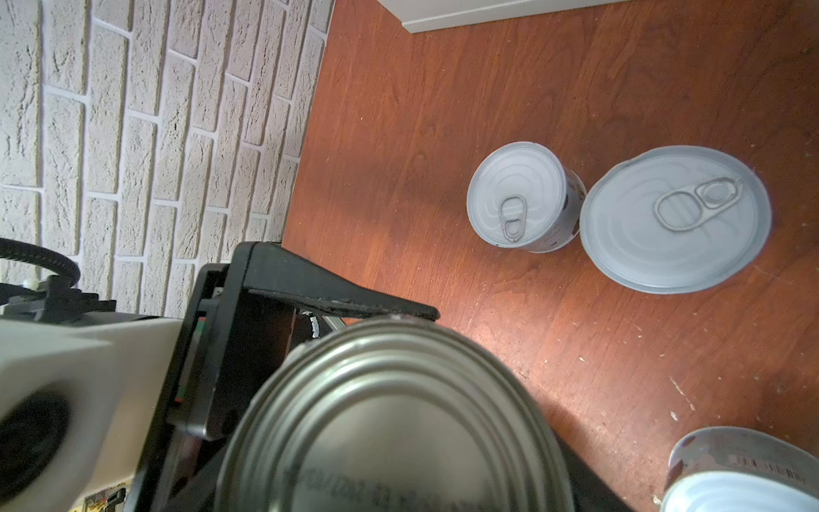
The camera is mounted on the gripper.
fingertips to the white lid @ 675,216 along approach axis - 8.1 cm.
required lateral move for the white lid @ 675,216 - Right.
